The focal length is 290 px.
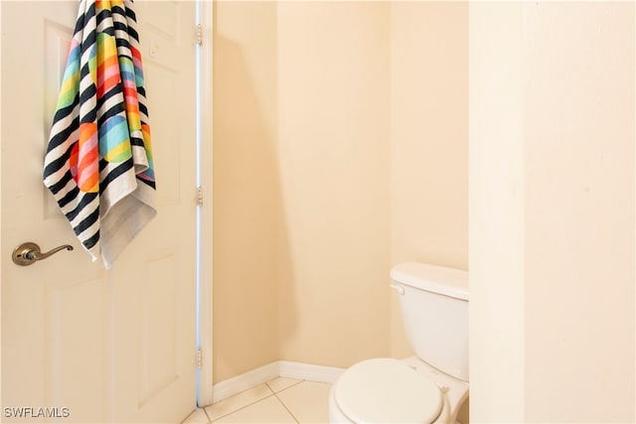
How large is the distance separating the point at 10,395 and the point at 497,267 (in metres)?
1.17

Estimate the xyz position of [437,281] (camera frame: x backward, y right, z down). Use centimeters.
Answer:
(-108, 44, 26)

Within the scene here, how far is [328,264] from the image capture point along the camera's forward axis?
1.58 m

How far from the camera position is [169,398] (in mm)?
1226

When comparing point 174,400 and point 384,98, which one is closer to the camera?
point 174,400

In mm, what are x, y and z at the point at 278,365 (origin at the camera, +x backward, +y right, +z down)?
(-1636, -220, 863)

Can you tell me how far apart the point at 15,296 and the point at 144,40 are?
3.09 feet

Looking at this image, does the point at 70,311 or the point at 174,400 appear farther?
the point at 174,400

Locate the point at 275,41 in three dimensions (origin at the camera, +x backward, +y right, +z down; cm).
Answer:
(-158, -23, -93)

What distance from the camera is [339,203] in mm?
1561

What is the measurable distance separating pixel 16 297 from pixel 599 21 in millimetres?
1282

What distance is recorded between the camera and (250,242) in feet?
5.05

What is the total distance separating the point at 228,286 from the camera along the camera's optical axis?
57.6 inches

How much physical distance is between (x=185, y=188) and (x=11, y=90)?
0.62 metres

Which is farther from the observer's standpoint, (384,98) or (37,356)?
(384,98)

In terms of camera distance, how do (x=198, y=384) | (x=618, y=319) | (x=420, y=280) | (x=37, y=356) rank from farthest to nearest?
(x=198, y=384), (x=420, y=280), (x=37, y=356), (x=618, y=319)

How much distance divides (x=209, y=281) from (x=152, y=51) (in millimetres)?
994

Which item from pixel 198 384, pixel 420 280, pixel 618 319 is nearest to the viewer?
pixel 618 319

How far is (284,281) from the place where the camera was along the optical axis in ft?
5.34

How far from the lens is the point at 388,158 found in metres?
1.53

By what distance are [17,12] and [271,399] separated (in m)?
1.69

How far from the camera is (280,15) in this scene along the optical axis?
1576mm

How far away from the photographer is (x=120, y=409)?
1023 millimetres
